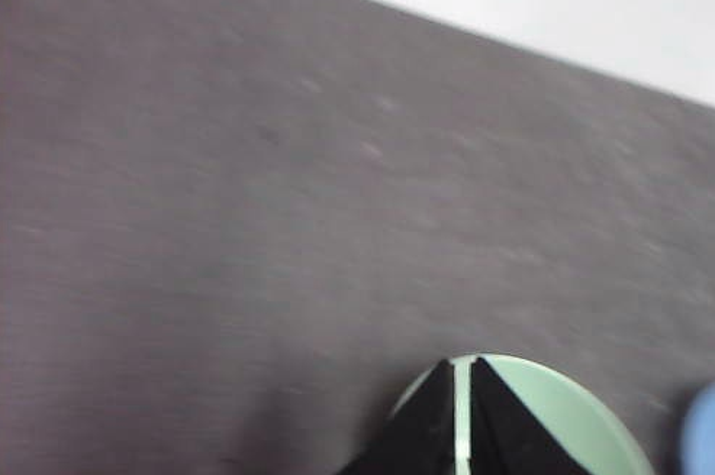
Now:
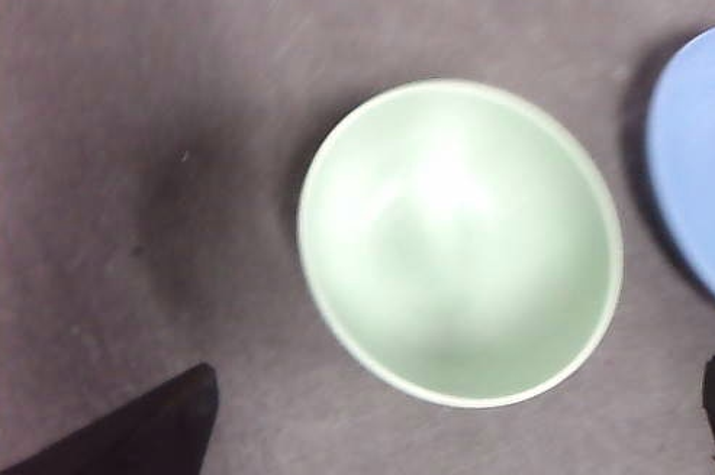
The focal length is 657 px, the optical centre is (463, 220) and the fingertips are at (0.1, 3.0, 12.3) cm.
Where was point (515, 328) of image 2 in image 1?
out of view
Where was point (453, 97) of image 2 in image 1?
[537, 374]
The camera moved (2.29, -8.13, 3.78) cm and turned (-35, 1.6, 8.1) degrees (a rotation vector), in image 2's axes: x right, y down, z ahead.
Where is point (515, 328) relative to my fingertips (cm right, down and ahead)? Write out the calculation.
Same point in image 1: out of view, so can't triangulate
Estimated depth ≈ 29.3 cm
Right of the camera = (x − centre x) × depth / focal length = (515 − 463) × 29.3 / 657 = 2.3 cm
Down from the camera = (y − centre y) × depth / focal length = (328 − 220) × 29.3 / 657 = 4.8 cm
From the fingertips = (right, down, depth) − fingertips = (2.3, 4.8, 29.3) − (0.1, 3.0, 12.3) = (2.2, 1.8, 17.0) cm
Would the fingertips close on that exact spot? no
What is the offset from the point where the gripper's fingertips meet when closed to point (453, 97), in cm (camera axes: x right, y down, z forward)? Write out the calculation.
Same point in image 1: (537, 374)
Lens distortion: small
Corrected for the turn = (537, 374) rotated by (35, -1.6, -8.1) degrees = (513, -53)
Disparity in y = -53 − 97 = -150 px
Pixels from centre = -53 − 220 = -273 px
Depth = (focal length × move down − pixels from centre × move ahead) / disparity = (657 × (-8.13) − (-273) × 3.78) / (-150) = (-5341.41 − (-1031.94)) / (-150) = -4309.47 / (-150) = 28.7 cm
Right of the camera = (x − centre x) × depth / focal length = (453 − 463) × 28.7 / 657 = -0.4 cm
Down from the camera = (y − centre y) × depth / focal length = (97 − 220) × 28.7 / 657 = -5.4 cm
From the fingertips = (right, down, depth) − fingertips = (-0.4, -5.4, 28.7) − (0.1, 3.0, 12.3) = (-0.5, -8.4, 16.4) cm
Would the fingertips close on that exact spot? no
